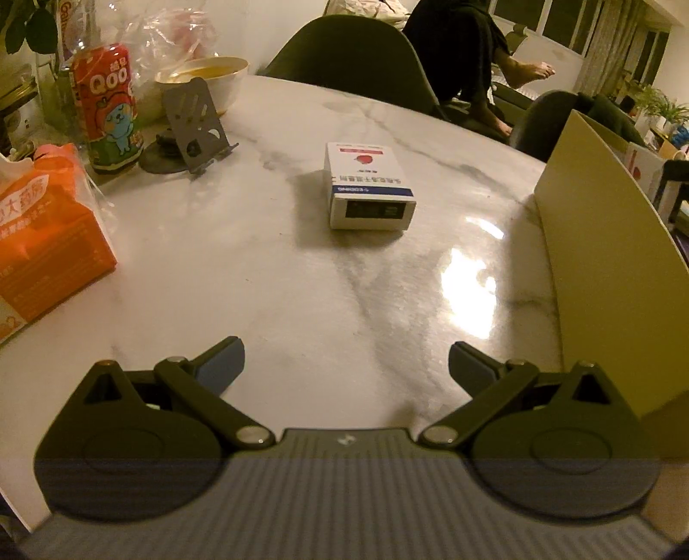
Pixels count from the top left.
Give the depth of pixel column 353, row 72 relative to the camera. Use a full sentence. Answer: Pixel column 353, row 72 is at a depth of 0.769 m.
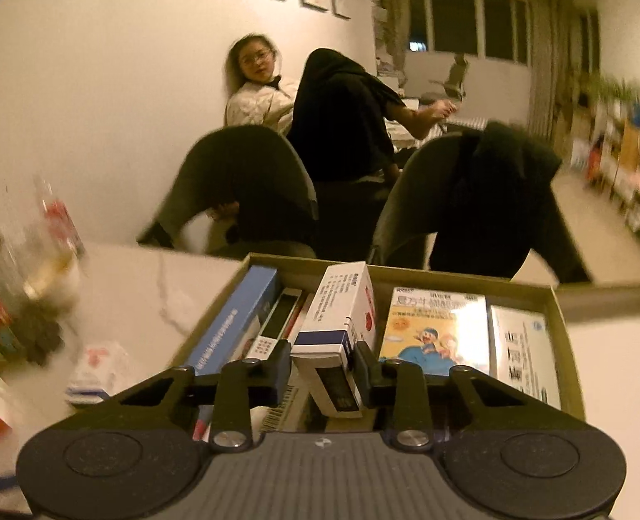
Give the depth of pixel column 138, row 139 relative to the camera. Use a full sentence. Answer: Pixel column 138, row 139 is at a depth of 0.756 m.
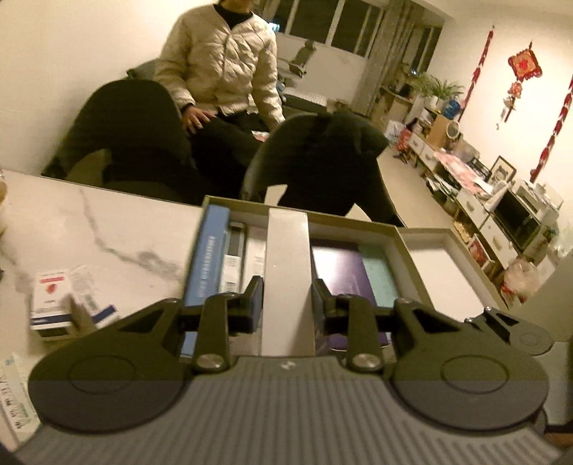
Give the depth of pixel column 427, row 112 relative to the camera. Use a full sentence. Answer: Pixel column 427, row 112 is at a depth of 2.802 m.
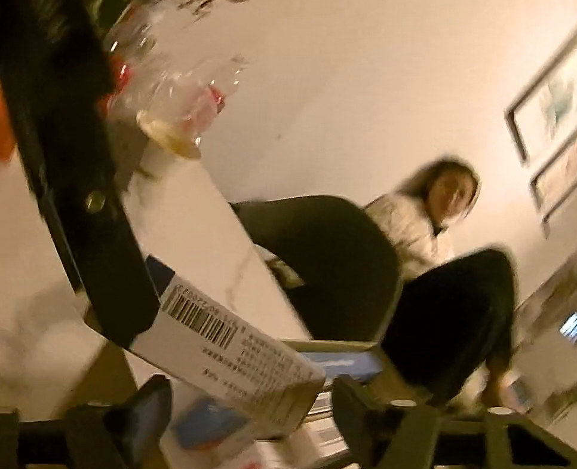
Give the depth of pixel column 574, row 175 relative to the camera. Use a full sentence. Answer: Pixel column 574, row 175 is at a depth of 2.300 m.
